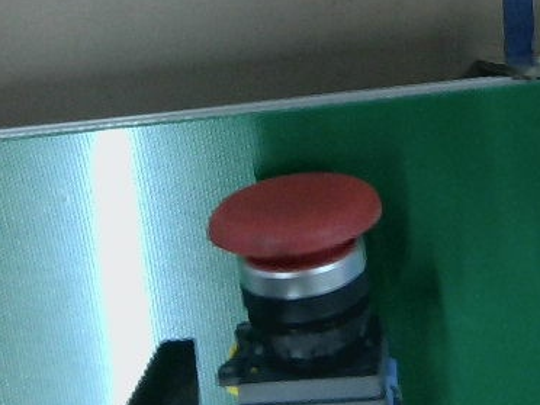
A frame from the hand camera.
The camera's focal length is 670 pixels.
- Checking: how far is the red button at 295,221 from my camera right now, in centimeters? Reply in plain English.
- The red button at 295,221 lies at roughly 14.8cm from the camera.
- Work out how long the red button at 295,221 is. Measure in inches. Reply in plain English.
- The real-world length of the red button at 295,221 comes to approximately 1.5in.
